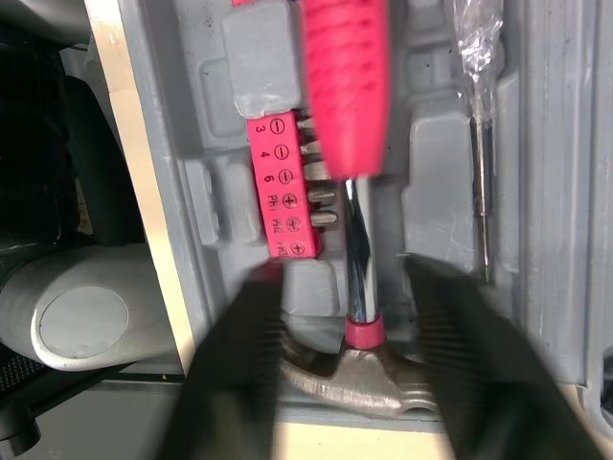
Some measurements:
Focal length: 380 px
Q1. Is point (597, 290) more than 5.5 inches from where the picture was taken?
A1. No.

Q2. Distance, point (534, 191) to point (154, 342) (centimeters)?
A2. Around 28.2 centimeters.

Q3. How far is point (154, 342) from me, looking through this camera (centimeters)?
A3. Around 29.4 centimeters.

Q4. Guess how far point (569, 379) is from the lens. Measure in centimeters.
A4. Around 11.6 centimeters.

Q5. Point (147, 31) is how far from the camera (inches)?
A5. Around 4.7 inches.

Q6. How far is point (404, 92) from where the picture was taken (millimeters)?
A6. Around 113 millimeters.

